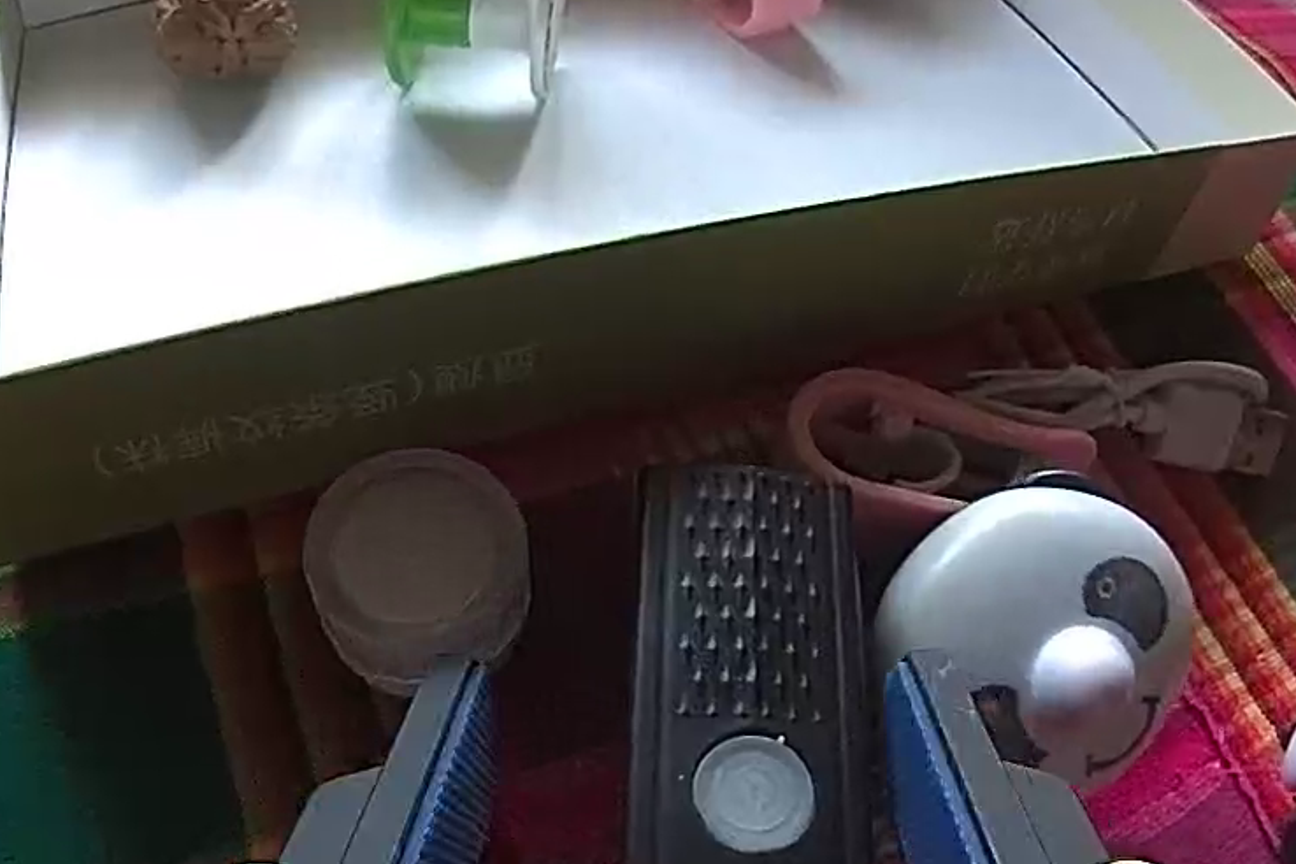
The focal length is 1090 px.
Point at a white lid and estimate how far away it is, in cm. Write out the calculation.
Pixel: (418, 547)
Endpoints: (314, 603), (523, 526)
Span in the image = sqrt((523 - 314)**2 + (603 - 526)**2) = 223 px
Real span ~ 2.7 cm
Distance = focal length * real span / span in the image = 1090 * 2.7 / 223 = 13.2 cm
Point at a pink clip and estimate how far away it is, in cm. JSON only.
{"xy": [907, 420], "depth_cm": 15.0}
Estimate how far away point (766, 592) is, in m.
0.12
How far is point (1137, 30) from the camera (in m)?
0.22
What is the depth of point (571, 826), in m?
0.12
